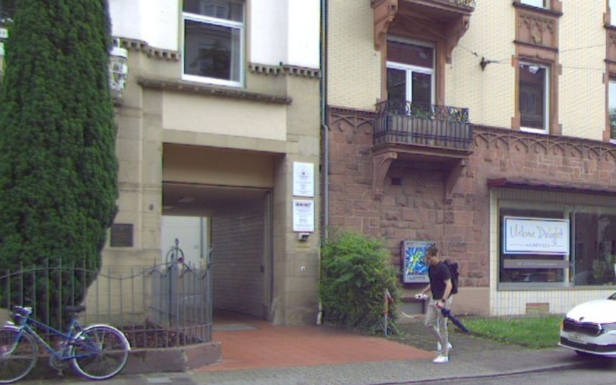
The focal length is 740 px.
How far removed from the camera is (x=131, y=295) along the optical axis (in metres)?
16.3

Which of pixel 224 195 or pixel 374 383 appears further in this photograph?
pixel 224 195

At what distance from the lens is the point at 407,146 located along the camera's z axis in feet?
60.1

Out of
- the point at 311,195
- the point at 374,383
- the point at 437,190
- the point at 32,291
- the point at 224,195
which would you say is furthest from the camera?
the point at 224,195

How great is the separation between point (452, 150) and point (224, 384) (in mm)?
10887

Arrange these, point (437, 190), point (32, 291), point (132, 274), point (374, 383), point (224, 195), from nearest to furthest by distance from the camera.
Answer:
1. point (374, 383)
2. point (32, 291)
3. point (132, 274)
4. point (437, 190)
5. point (224, 195)

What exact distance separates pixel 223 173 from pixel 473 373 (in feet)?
31.7

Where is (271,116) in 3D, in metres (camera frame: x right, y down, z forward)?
(-0.77, -1.65, 17.80)

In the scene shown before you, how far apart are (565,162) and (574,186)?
0.75 meters

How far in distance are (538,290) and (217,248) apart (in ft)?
34.3

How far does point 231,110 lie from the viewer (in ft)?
57.4

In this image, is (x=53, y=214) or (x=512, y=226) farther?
(x=512, y=226)

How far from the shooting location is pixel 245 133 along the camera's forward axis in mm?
17557

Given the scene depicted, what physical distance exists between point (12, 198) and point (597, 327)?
28.1 ft

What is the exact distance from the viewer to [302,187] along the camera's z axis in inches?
708

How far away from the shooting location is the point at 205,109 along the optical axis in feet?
56.8

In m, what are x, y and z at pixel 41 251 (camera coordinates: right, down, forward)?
(-3.47, 0.80, 10.86)

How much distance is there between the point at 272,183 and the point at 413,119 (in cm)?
367

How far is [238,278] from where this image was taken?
22790mm

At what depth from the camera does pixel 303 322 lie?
1683 centimetres

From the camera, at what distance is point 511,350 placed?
1221cm

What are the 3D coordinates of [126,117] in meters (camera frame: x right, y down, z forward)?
(-3.61, -1.44, 16.60)
